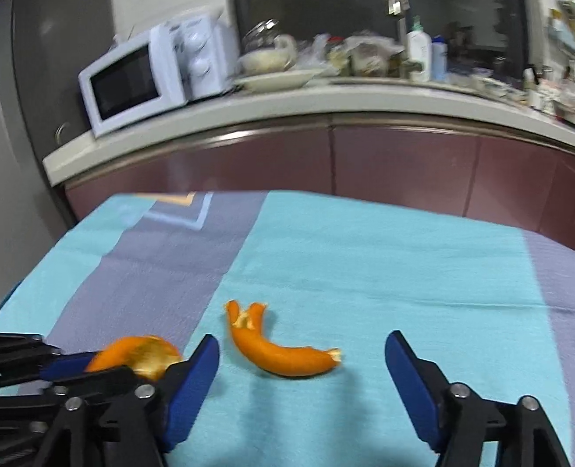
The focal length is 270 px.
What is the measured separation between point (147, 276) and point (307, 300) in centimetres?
14.7

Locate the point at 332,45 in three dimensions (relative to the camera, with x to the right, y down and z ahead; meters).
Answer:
(0.163, -0.753, 0.867)

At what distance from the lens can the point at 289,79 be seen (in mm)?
539

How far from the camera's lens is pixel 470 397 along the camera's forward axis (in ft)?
0.189

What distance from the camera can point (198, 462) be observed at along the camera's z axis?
93 mm

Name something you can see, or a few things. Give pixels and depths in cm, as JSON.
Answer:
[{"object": "white microwave", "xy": [141, 80], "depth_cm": 57.5}]

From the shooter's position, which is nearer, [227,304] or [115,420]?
[115,420]

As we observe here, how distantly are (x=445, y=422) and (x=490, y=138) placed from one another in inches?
25.83

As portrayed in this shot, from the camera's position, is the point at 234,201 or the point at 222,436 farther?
the point at 234,201

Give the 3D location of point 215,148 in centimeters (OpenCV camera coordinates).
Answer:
(-14.7, -17.6, 52.0)

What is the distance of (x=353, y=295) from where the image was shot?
171mm

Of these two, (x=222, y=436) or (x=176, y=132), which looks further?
(x=176, y=132)

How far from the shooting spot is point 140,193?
574mm

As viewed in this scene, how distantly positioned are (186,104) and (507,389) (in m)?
0.827

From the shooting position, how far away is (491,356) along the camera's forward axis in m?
0.113

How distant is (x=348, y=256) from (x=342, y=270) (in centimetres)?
1.5

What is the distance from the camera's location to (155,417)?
60 millimetres

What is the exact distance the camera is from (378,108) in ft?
1.524
